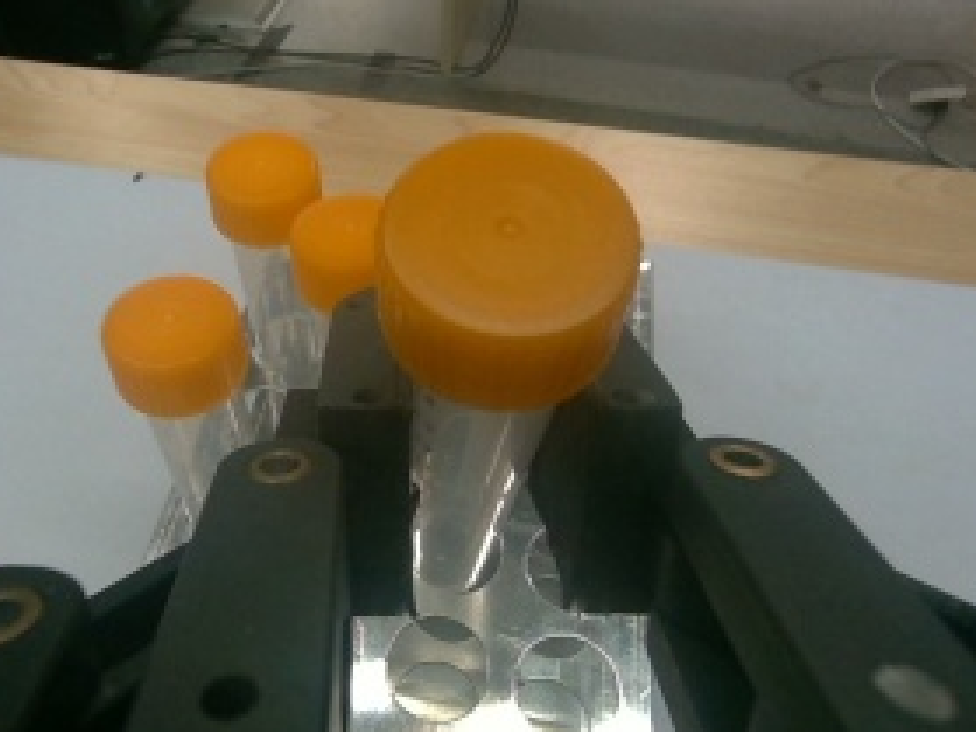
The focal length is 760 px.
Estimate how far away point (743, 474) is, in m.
0.07
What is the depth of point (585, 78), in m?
1.57
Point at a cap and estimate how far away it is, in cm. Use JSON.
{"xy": [260, 166], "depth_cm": 13.9}
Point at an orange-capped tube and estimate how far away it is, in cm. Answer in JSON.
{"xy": [173, 323], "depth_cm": 11.4}
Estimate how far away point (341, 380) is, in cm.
8.0
